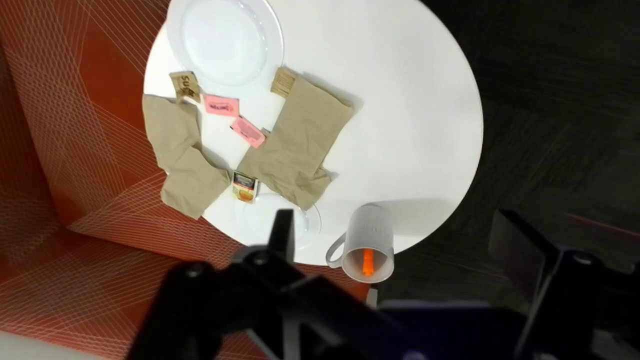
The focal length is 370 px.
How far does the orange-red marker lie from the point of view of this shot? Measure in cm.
66.3 cm
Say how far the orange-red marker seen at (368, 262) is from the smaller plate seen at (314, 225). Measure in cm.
14.7 cm
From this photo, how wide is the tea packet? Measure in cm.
5.1 cm
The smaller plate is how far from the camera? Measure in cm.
75.6 cm
